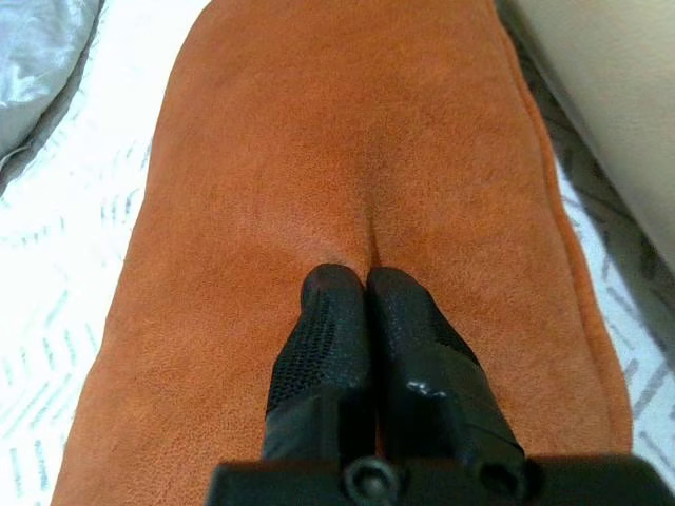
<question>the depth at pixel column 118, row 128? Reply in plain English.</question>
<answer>About 16 inches.</answer>
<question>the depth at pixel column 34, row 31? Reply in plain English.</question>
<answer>About 21 inches.</answer>
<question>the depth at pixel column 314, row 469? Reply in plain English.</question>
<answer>About 2 inches.</answer>
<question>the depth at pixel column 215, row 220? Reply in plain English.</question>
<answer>About 5 inches.</answer>
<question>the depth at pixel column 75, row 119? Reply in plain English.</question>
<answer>About 18 inches.</answer>
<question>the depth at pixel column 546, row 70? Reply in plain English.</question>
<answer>About 9 inches.</answer>
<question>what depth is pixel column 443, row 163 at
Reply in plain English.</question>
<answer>5 inches from the camera.</answer>
